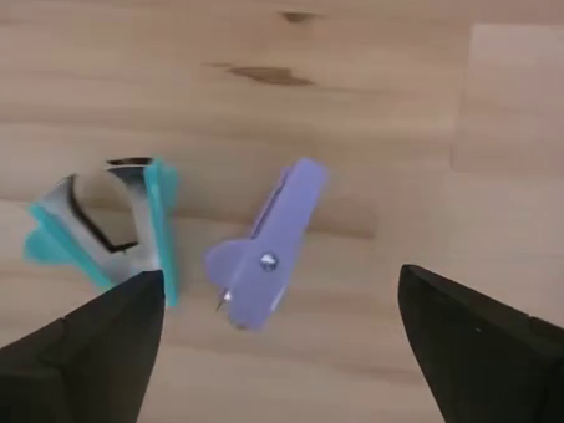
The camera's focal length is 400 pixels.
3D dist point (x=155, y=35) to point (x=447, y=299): 12cm.
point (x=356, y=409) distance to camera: 16cm.
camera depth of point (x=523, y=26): 13cm.
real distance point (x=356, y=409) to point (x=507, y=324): 10cm.
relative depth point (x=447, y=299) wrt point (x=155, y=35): -4cm.
